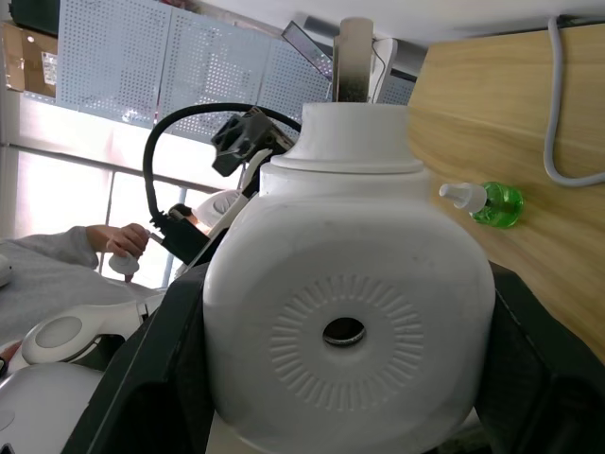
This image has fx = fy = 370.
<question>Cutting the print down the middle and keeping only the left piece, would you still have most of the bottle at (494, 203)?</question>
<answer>No.</answer>
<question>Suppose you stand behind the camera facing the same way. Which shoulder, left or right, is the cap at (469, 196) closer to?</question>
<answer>Right.</answer>
